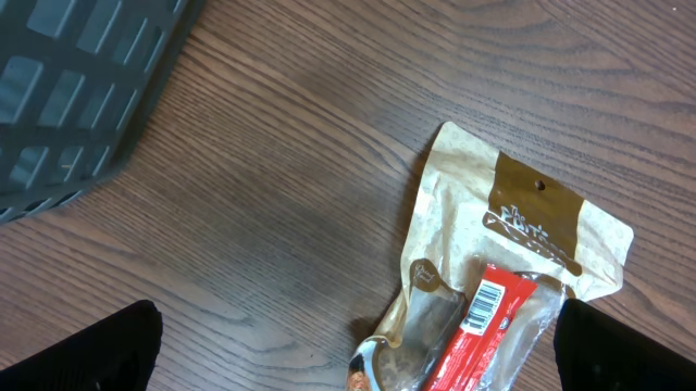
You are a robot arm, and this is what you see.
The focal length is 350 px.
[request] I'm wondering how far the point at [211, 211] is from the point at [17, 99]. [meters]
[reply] 0.135 meters.
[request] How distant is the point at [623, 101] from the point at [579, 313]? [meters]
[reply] 0.226 meters.
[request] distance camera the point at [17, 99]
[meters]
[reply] 0.127 meters.
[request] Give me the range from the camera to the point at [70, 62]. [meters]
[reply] 0.141 meters.
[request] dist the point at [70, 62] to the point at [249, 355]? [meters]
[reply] 0.214 meters.
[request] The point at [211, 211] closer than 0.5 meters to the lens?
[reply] Yes.
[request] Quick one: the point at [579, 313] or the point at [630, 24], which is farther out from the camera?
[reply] The point at [630, 24].
